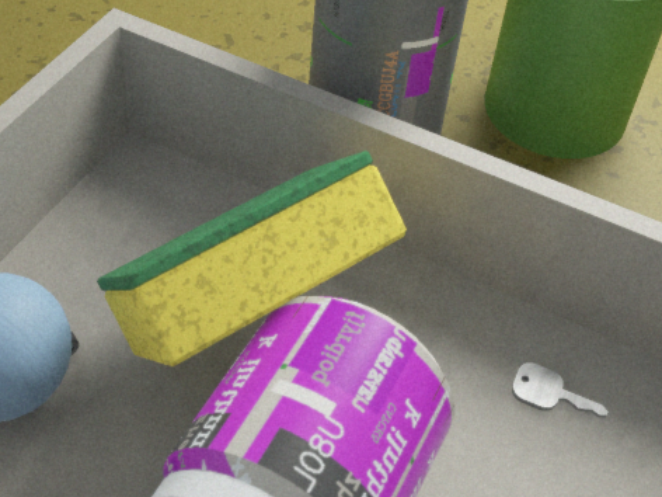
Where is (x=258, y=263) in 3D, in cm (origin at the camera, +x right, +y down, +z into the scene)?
(-2.8, 0.6, 39.6)

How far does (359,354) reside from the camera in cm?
37.5

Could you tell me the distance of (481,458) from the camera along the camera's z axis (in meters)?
0.449

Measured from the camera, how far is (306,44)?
63.0 centimetres

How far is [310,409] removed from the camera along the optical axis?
0.359 meters

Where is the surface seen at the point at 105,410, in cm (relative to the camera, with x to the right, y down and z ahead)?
(-9.8, 7.0, 45.1)

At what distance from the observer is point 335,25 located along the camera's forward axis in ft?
1.568

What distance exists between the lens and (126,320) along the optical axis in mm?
419

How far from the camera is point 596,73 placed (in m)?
0.533

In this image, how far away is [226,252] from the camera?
1.286 feet

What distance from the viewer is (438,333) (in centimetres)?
49.1

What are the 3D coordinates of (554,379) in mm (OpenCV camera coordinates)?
(102, 60, 475)
